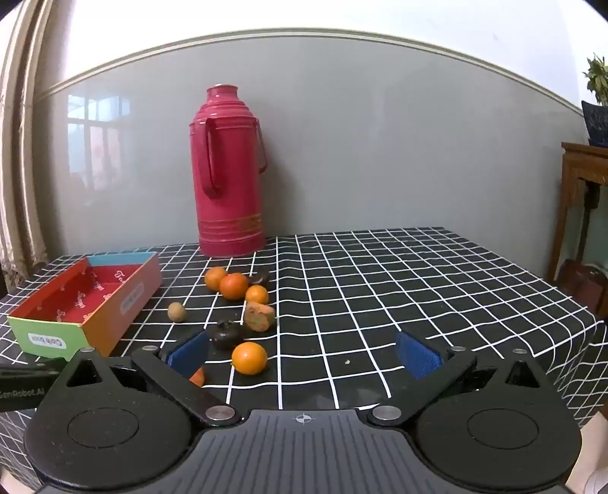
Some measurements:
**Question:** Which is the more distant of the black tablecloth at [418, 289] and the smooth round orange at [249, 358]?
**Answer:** black tablecloth

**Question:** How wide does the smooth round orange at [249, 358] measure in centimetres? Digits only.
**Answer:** 3.4

